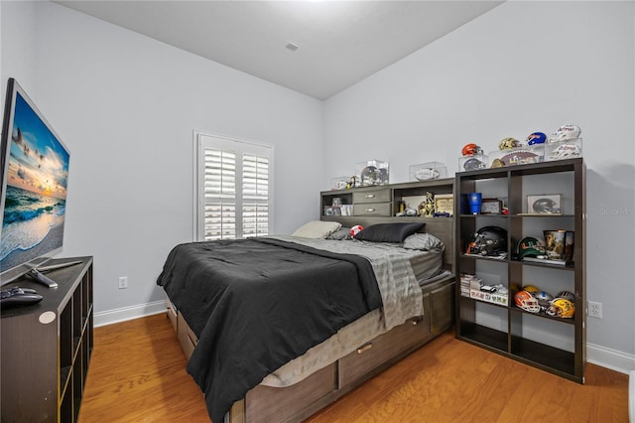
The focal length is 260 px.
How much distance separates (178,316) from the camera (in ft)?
7.27

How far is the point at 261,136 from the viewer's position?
3.86m

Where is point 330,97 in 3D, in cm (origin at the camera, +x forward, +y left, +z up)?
(449, -23, 194)

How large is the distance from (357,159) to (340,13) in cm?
185

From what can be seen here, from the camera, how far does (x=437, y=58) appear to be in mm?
2994

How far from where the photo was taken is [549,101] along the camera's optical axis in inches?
86.4

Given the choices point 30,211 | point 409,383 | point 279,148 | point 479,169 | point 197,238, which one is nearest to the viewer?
point 30,211

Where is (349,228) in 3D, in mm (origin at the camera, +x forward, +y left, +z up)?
(3557, -437, -236)

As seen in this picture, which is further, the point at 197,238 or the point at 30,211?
the point at 197,238

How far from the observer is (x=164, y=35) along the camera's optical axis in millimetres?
2938

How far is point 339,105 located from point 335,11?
68.8 inches

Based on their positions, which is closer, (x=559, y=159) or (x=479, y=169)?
(x=559, y=159)

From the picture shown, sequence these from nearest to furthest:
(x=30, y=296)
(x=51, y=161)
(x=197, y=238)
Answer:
(x=30, y=296) < (x=51, y=161) < (x=197, y=238)

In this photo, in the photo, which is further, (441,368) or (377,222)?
(377,222)

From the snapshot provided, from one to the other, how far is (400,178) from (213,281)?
2.67 meters

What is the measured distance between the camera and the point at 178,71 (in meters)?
3.17

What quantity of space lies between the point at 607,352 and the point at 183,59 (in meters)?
4.92

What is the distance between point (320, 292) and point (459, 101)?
2584 mm

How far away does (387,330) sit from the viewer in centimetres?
177

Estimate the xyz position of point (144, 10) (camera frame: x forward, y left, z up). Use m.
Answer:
(2.58, 1.70, 1.97)

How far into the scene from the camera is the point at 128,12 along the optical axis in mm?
2600

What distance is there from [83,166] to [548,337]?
4500mm

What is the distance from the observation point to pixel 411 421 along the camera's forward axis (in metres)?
1.42
